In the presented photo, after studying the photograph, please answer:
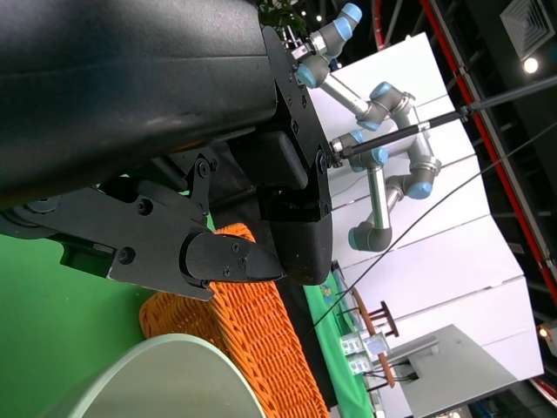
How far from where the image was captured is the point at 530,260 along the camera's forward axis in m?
4.135

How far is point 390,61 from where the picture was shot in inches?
76.45

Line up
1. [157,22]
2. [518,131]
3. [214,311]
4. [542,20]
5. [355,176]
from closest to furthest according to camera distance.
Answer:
1. [157,22]
2. [214,311]
3. [355,176]
4. [542,20]
5. [518,131]

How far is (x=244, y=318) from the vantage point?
1.314 feet

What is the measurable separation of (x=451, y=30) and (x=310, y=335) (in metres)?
3.925

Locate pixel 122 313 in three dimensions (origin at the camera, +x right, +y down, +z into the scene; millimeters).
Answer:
(-129, 83, 270)

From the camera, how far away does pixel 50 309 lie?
0.211m

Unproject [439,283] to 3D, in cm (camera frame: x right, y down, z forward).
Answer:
(92.5, 43.7, 201.4)

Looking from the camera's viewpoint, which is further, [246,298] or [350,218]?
[350,218]

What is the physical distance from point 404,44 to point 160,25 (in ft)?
7.160

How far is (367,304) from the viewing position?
2073 mm

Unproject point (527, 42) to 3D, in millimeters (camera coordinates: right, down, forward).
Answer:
(1965, -1353, 2711)

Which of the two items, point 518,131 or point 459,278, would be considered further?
point 518,131

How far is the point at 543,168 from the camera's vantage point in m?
3.304

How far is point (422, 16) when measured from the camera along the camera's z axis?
4.179 m

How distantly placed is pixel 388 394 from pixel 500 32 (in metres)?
3.126

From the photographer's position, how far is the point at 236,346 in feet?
0.793

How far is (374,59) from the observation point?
76.44 inches

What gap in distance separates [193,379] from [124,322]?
0.102m

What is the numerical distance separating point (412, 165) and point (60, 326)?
5.638 feet

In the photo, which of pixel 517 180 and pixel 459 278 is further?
pixel 517 180

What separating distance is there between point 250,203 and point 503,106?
11.988ft

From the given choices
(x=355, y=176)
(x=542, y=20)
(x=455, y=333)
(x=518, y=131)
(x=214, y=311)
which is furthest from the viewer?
(x=518, y=131)
